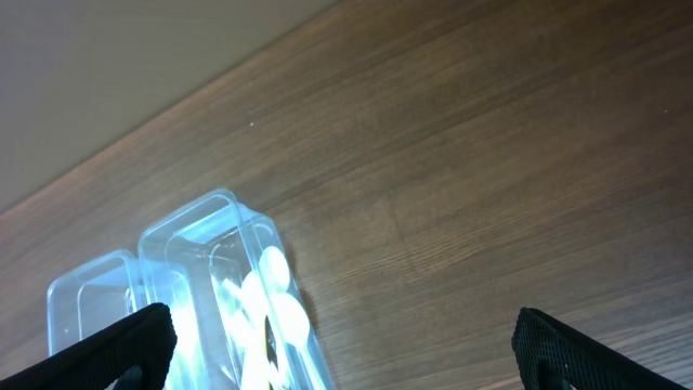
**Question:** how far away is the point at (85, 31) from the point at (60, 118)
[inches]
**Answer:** 6.4 in

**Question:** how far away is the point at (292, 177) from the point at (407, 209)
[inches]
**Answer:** 6.1 in

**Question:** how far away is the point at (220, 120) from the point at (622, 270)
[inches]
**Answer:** 20.3 in

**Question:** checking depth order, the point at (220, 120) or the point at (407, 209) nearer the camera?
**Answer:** the point at (407, 209)

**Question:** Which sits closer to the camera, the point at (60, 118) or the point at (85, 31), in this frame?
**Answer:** the point at (85, 31)

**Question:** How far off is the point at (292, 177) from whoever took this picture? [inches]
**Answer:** 18.0 in

